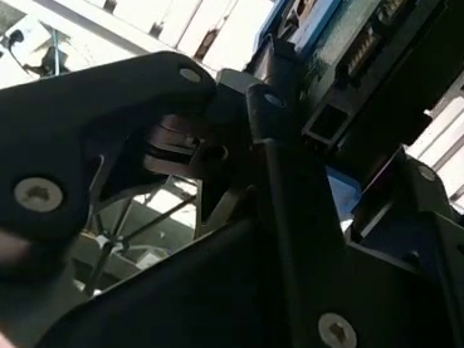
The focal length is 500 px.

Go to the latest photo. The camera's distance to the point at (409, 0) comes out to 100 millimeters.
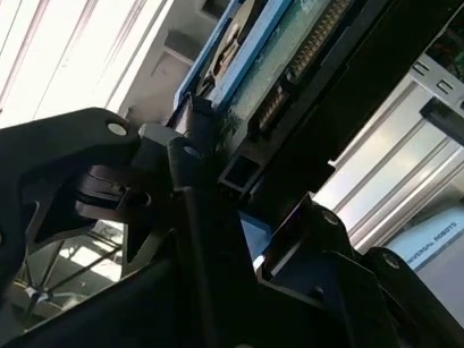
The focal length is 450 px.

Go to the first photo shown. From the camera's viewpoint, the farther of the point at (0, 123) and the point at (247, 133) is the point at (247, 133).
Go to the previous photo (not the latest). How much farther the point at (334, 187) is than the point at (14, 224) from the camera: 56 millimeters.
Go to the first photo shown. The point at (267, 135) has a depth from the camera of 102 millimeters.
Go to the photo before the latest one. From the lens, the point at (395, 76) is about 108 millimeters away.
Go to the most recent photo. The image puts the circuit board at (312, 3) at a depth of 116 millimeters.
